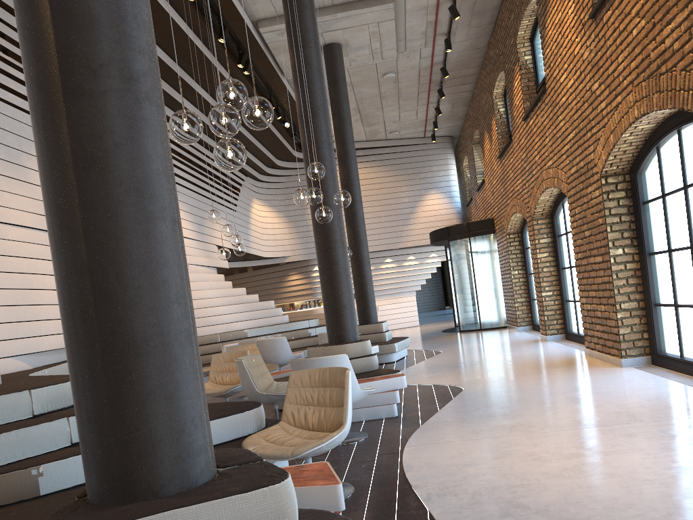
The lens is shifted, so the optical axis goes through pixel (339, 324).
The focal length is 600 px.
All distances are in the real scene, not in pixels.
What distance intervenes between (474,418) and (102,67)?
4.39 metres

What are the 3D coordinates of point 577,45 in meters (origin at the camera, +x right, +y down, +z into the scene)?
(2.82, -3.30, 7.06)

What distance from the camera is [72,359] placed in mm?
1665

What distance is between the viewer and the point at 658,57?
5.06m

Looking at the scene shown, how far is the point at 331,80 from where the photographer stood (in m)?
11.2

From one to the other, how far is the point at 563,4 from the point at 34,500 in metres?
7.80

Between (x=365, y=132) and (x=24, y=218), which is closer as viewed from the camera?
(x=24, y=218)

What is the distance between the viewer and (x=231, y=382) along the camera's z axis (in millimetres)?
7292

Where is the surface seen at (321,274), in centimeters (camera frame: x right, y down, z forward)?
(-22, -59, 701)

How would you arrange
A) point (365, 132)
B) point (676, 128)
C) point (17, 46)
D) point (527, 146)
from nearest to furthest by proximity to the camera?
1. point (676, 128)
2. point (17, 46)
3. point (527, 146)
4. point (365, 132)

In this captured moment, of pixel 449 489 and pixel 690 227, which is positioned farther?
pixel 690 227

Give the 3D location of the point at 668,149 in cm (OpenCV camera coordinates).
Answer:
(325, -172, 588)

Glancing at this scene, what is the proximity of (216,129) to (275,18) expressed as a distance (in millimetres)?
8296

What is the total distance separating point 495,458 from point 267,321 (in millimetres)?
9074

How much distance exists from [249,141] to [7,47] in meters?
8.54

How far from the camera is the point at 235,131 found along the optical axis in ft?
10.0

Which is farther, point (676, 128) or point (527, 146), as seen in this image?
point (527, 146)

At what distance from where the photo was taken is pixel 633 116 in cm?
570

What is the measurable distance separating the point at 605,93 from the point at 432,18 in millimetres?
5746

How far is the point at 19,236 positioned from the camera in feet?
22.0

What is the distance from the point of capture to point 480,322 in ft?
49.8

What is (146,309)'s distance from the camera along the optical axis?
1642 millimetres

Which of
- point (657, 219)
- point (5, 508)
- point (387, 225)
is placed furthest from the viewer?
point (387, 225)
